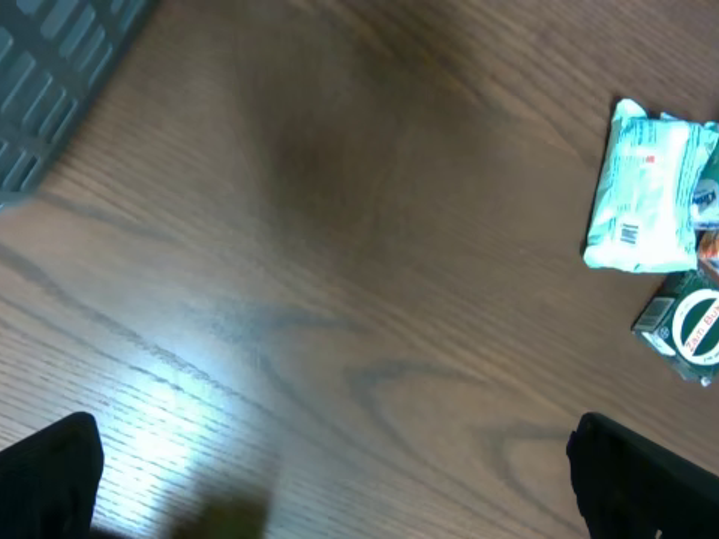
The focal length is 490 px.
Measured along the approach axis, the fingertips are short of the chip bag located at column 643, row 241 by 24.8 cm.
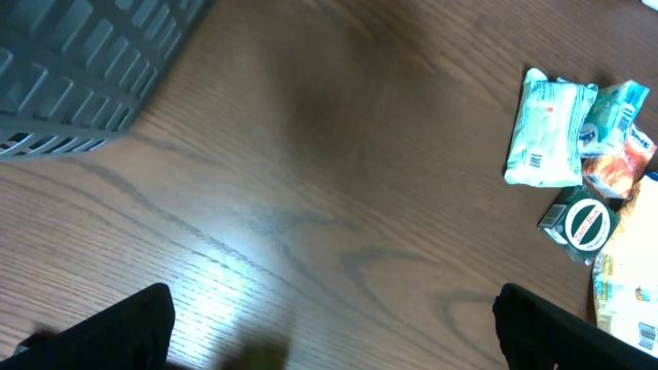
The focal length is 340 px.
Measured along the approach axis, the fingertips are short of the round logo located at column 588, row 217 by 23.5 cm.
